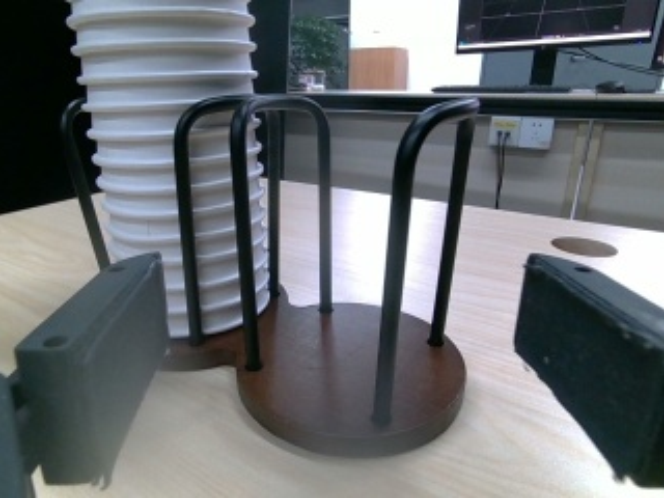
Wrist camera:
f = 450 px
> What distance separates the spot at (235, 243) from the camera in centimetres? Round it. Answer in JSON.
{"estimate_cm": 22}
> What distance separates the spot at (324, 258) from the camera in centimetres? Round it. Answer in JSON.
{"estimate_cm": 24}
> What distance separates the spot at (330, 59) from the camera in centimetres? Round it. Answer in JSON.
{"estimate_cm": 451}
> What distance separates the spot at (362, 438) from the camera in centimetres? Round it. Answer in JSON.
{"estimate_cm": 17}
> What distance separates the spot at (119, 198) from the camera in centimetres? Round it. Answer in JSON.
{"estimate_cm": 21}
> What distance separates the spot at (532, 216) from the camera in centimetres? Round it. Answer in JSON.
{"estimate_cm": 48}
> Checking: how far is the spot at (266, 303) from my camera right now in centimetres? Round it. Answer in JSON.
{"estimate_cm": 26}
